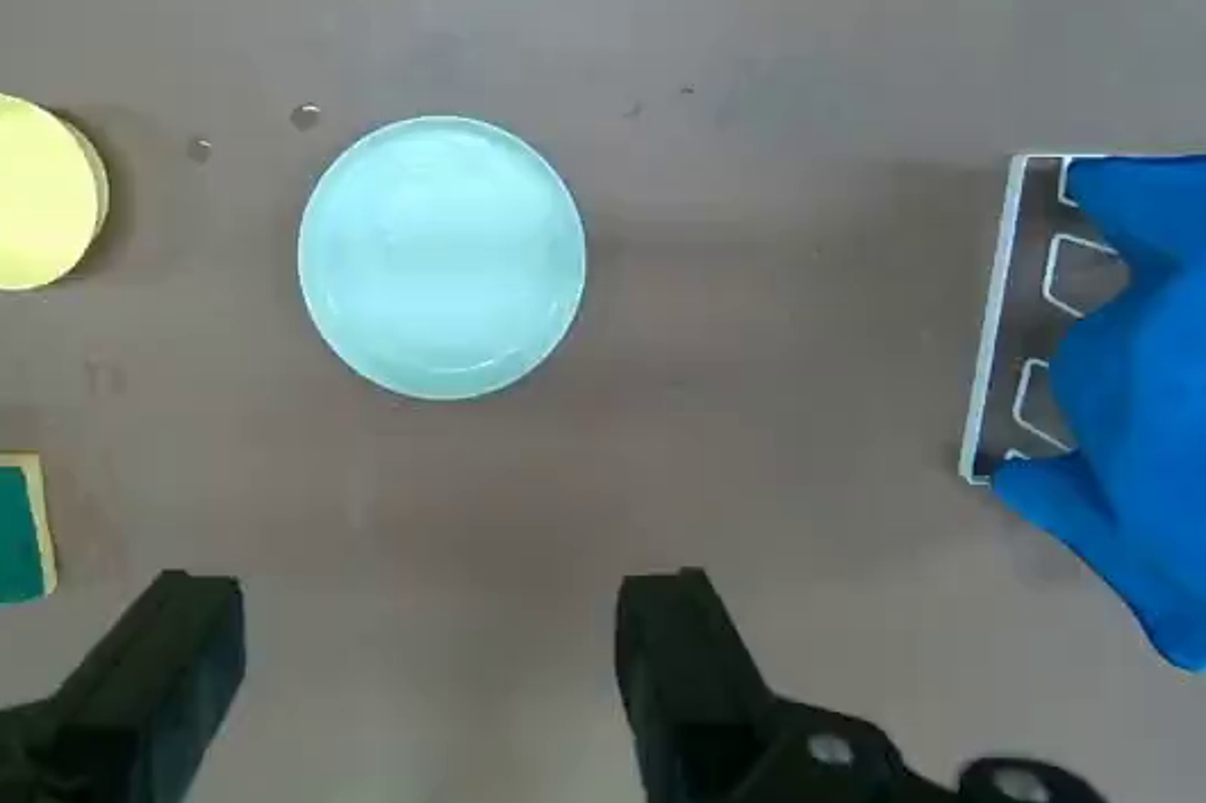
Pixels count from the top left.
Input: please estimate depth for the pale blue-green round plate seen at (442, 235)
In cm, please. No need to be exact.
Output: about 57 centimetres
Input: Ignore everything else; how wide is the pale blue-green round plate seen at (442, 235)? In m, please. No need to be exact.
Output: about 0.18 metres
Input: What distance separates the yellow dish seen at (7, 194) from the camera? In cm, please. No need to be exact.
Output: about 57 centimetres
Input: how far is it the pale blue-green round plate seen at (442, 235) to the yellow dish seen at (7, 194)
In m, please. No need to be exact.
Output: about 0.28 metres
